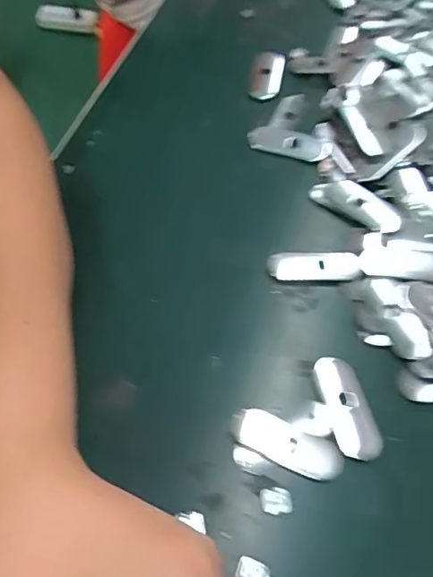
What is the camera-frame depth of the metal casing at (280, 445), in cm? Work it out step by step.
Opposite edges: (232, 419), (341, 470)
True span across the line of sight: about 5.7 cm
Apparent span = sqrt((341 - 232)^2 + (470 - 419)^2) = 120 px
Focal length: about 520 px
Distance from the camera = focal length * true span / apparent span = 520 * 5.7 / 120 = 24.7 cm
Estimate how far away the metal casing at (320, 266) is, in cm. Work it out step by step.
Opposite edges: (267, 266), (360, 266)
True span across the line of sight: about 5.4 cm
Apparent span = 360 - 267 = 93 px
Distance from the camera = focal length * true span / apparent span = 520 * 5.4 / 93 = 30.2 cm
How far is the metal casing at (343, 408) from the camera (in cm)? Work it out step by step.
Opposite edges: (324, 357), (368, 461)
True span across the line of sight: about 5.6 cm
Apparent span = sqrt((368 - 324)^2 + (461 - 357)^2) = 113 px
Distance from the camera = focal length * true span / apparent span = 520 * 5.6 / 113 = 25.8 cm
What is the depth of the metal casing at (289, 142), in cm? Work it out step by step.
Opposite edges: (248, 134), (330, 153)
True span across the line of sight: about 5.6 cm
Apparent span = sqrt((330 - 248)^2 + (153 - 134)^2) = 84 px
Distance from the camera = focal length * true span / apparent span = 520 * 5.6 / 84 = 34.7 cm
